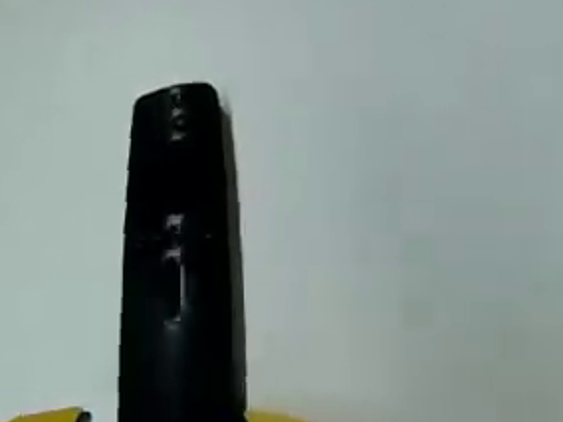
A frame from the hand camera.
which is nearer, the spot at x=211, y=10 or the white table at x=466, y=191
The white table at x=466, y=191.
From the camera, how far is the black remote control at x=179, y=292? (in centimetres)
13 centimetres.
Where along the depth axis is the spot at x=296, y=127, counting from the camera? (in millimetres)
169 millimetres.
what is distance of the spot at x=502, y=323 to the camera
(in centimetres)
13 centimetres.
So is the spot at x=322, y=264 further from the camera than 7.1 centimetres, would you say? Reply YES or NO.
YES.
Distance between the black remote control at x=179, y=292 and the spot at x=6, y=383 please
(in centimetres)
9 centimetres.
